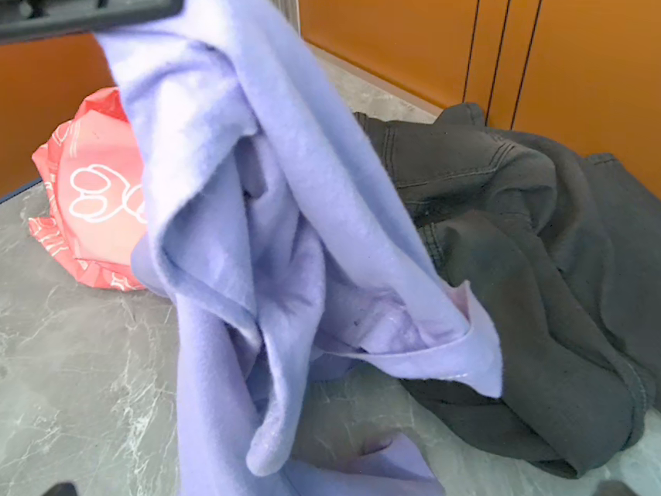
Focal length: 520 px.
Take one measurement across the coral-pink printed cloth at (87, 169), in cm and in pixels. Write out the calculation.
Real span ≈ 17.4 cm
Edge pixels: (87, 97), (87, 285)
Apparent span = 285 − 97 = 188 px
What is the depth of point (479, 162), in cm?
52.1
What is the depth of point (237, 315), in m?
0.137
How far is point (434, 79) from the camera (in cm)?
71.0
